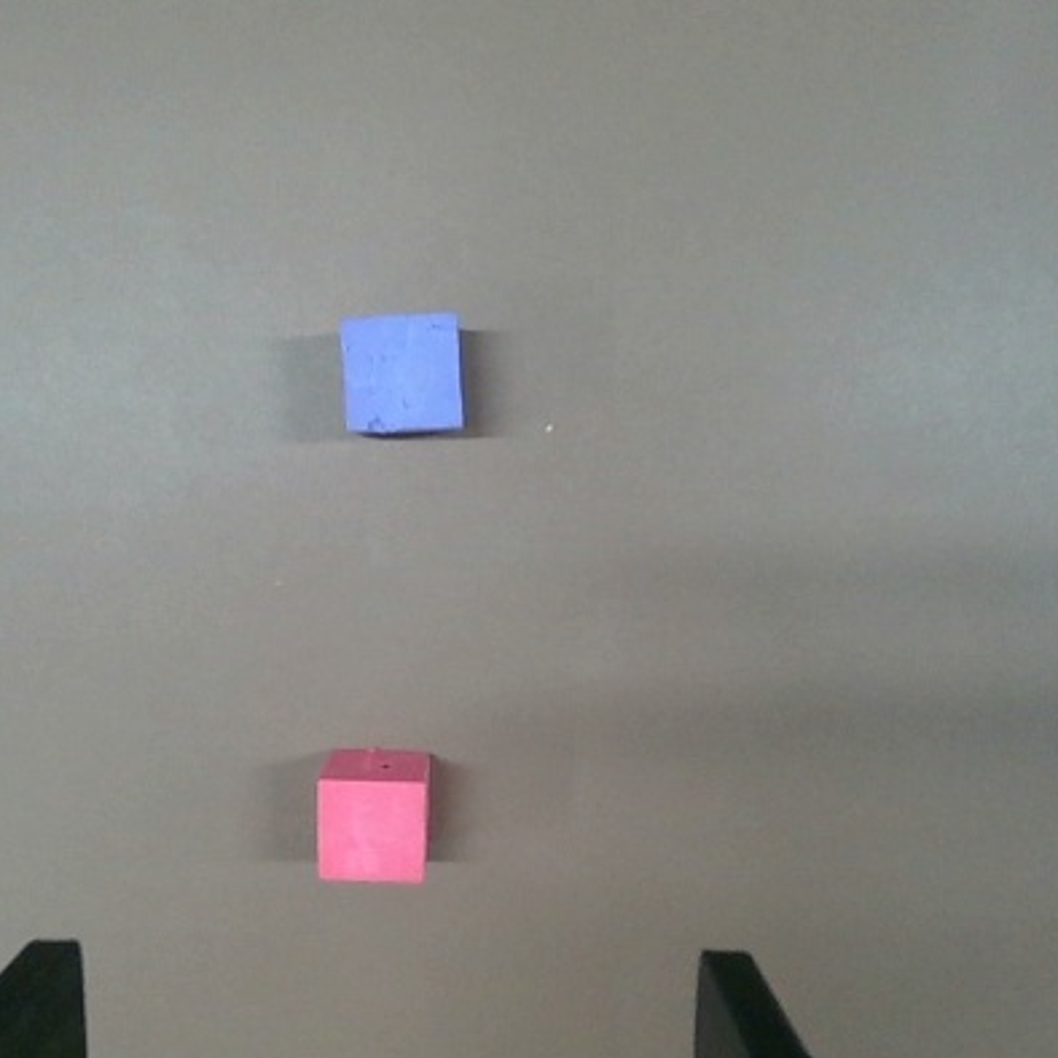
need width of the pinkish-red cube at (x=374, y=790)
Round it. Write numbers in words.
six centimetres

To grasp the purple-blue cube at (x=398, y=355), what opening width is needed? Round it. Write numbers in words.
six centimetres

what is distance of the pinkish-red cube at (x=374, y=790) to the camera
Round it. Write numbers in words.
fifty-eight centimetres

